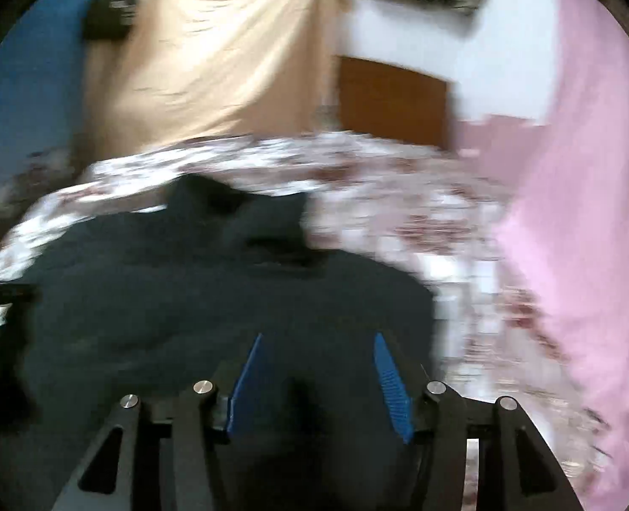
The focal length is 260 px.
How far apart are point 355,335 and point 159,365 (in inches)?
6.16

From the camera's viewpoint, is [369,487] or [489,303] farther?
[489,303]

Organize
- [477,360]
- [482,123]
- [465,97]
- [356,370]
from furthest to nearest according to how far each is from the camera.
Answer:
[465,97]
[482,123]
[477,360]
[356,370]

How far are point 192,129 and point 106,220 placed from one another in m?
0.791

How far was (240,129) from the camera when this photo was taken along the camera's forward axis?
96.5cm

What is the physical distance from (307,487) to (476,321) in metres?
0.241

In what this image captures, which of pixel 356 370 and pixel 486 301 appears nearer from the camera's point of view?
pixel 356 370

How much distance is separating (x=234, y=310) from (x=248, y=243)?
0.296ft

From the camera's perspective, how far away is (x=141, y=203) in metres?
0.422

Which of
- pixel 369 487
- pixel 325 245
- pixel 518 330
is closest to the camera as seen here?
pixel 369 487

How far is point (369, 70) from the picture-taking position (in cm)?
116.3

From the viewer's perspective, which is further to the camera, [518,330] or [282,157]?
[282,157]

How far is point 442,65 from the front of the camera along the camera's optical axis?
3.662ft

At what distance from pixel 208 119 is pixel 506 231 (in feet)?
3.541

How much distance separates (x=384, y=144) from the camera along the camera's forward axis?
1.137 metres

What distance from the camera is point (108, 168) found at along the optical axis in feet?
1.522

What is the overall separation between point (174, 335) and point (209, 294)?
58 mm

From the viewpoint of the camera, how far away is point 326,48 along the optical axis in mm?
1079

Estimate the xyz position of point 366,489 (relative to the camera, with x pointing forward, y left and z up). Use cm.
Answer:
(10.3, -3.0, -13.4)

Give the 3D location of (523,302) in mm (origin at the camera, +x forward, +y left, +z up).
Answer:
(284, -301, -62)

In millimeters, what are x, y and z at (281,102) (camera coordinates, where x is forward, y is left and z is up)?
(1098, 158, 741)

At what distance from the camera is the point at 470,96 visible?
3.601 ft

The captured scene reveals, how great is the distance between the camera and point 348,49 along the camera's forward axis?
3.818 ft
